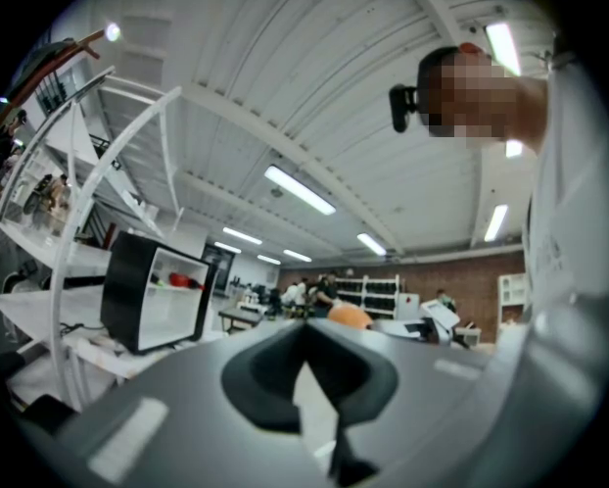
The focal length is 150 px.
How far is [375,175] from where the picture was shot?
1900 millimetres

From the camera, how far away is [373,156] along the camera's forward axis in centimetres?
160.9

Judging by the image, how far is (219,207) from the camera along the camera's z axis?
3.556m

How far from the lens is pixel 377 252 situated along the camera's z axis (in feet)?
11.767

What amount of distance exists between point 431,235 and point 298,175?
134.21 inches

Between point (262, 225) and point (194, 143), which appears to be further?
point (262, 225)

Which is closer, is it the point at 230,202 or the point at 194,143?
the point at 194,143

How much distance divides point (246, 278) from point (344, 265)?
139.93 inches

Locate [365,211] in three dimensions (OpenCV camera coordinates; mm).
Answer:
(1127, -608, 2580)

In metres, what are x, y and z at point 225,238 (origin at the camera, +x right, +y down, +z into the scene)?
(-2.911, -0.208, 5.067)

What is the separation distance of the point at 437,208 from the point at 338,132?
86.86 inches

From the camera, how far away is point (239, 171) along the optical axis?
2290 millimetres

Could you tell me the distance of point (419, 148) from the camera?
1.299 metres

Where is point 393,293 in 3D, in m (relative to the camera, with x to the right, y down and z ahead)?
(2.395, 1.329, 3.527)

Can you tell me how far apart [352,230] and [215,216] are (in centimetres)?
404.2

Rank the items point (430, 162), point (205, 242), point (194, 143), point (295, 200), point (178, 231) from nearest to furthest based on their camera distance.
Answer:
point (430, 162), point (194, 143), point (295, 200), point (178, 231), point (205, 242)

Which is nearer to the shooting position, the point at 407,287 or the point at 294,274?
the point at 407,287

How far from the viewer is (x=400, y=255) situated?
4.017 metres

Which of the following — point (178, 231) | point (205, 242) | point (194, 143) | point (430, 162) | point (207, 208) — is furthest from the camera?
point (205, 242)

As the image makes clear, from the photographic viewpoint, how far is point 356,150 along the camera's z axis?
1.596 meters

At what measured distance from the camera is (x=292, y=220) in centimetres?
374.5

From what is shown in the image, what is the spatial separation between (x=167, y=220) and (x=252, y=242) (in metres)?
3.045

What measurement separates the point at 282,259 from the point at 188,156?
4.474 metres
